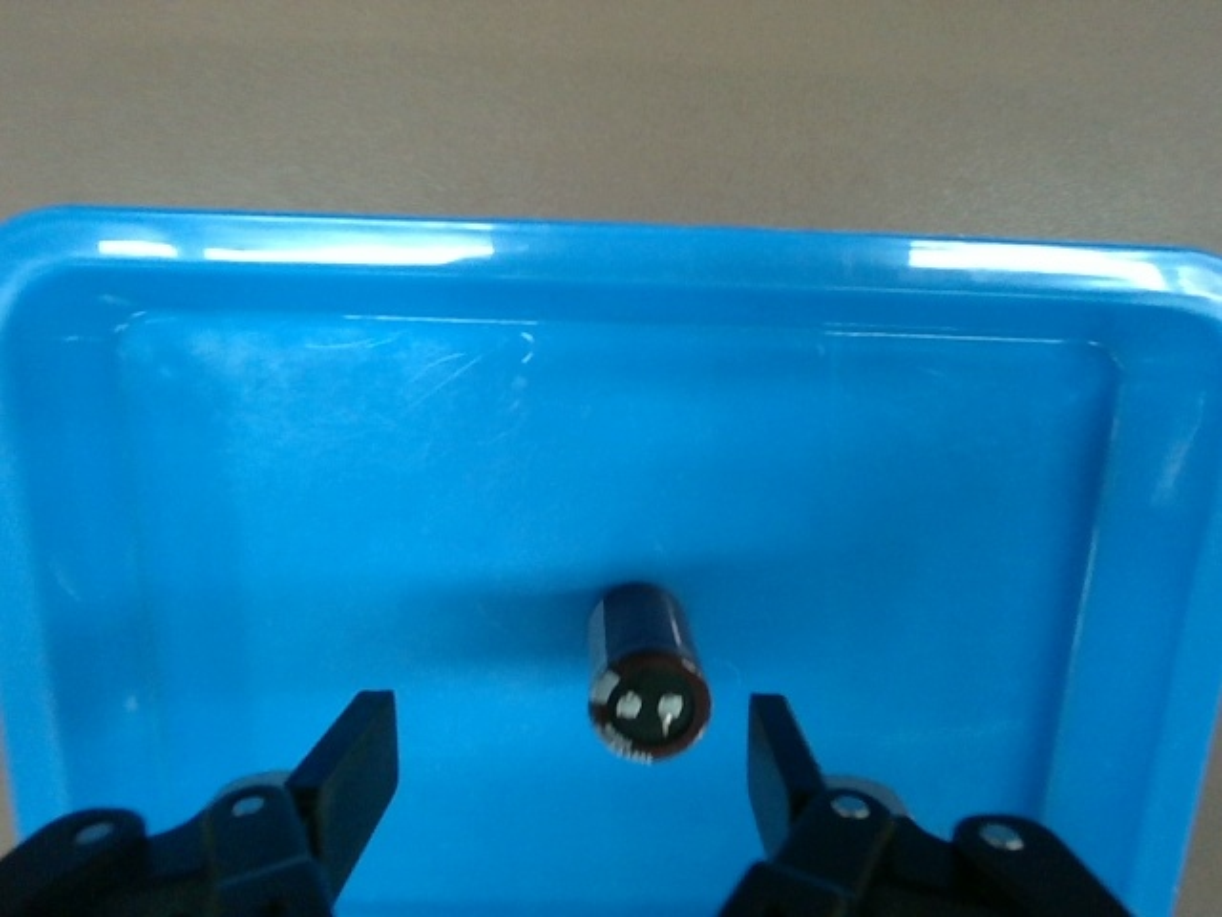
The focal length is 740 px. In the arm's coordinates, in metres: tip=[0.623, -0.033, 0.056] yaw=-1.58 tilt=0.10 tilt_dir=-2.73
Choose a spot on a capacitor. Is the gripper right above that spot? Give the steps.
Capacitor: at (652, 702)
Spot straight below the gripper: (574, 633)
Error right in the picture ≈ 0.019 m
Error up in the picture ≈ 0.003 m
Picture right, in the arm's axes = (cos(yaw), sin(yaw)) = (cos(-1.58), sin(-1.58)) = (-0.009, -1.000)
Picture up, in the arm's axes = (-sin(yaw), cos(yaw)) = (1.000, -0.009)
Move = error right * picture right + error up * picture up = 0.019 * (-0.009, -1.000) + 0.003 * (1.000, -0.009) = (0.003, -0.019) m
Target = tip + move = (0.623, -0.033) + (0.003, -0.019) = (0.626, -0.052) m
Length of the move = sqrt(0.003^2 + (-0.019)^2) = 0.019 m
Lined up (within 0.02 m)? 0.019 < 0.02, so yes
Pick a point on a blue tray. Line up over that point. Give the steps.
Blue tray: at (319, 459)
Spot straight below the gripper: (574, 633)
Error right in the picture ≈ -0.072 m
Error up in the picture ≈ 0.056 m
Picture right, in the arm's axes = (cos(yaw), sin(yaw)) = (cos(-1.58), sin(-1.58)) = (-0.009, -1.000)
Picture up, in the arm's axes = (-sin(yaw), cos(yaw)) = (1.000, -0.009)
Move = error right * picture right + error up * picture up = -0.072 * (-0.009, -1.000) + 0.056 * (1.000, -0.009) = (0.057, 0.071) m
Target = tip + move = (0.623, -0.033) + (0.057, 0.071) = (0.680, 0.038) m
Length of the move = sqrt(0.057^2 + 0.071^2) = 0.091 m
Lined up to begin with (within 0.02 m)? 0.091 >= 0.02, so no
